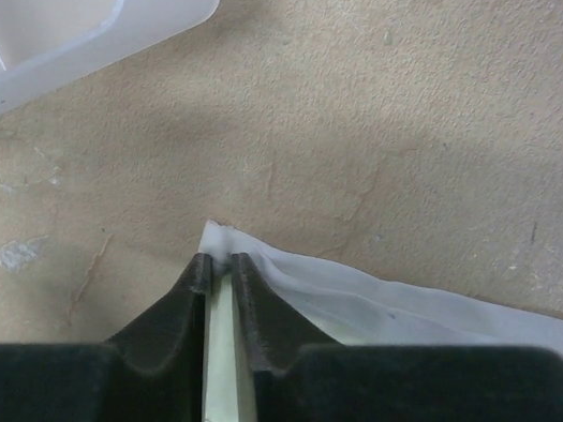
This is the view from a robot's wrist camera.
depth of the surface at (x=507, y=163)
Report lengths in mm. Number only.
128
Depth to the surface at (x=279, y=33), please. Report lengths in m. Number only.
0.123
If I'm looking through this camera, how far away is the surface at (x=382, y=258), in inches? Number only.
5.7
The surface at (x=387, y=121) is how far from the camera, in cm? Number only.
12.8
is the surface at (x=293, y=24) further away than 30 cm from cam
no
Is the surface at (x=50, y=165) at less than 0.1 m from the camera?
no
